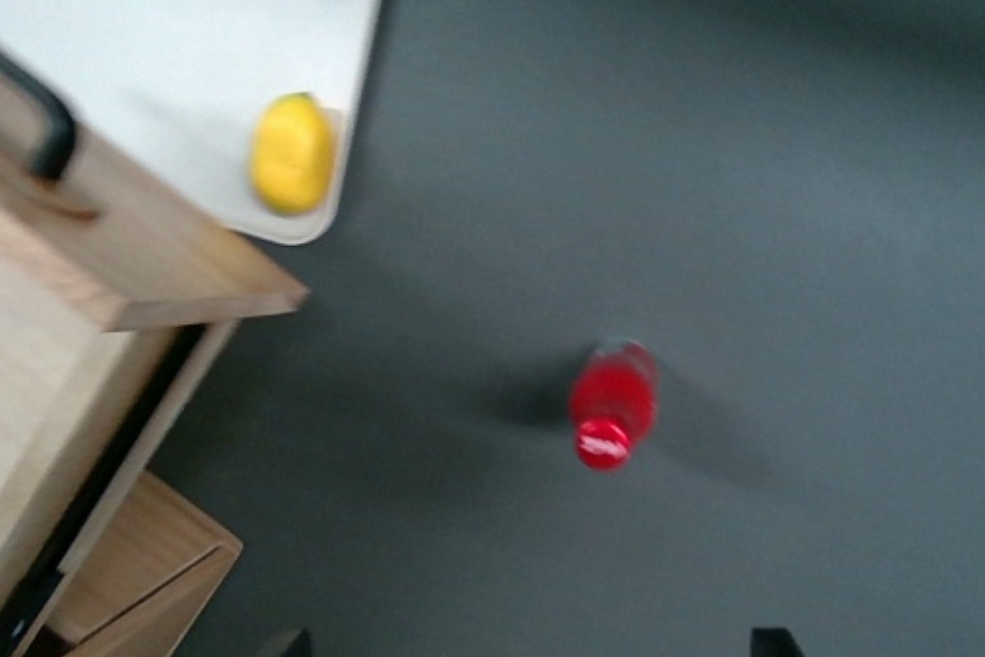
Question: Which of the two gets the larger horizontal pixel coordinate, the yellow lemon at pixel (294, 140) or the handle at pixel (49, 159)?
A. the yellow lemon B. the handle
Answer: A. the yellow lemon

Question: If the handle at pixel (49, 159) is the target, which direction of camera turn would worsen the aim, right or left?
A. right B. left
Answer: A. right

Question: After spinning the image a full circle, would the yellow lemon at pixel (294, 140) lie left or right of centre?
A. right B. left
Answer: B. left

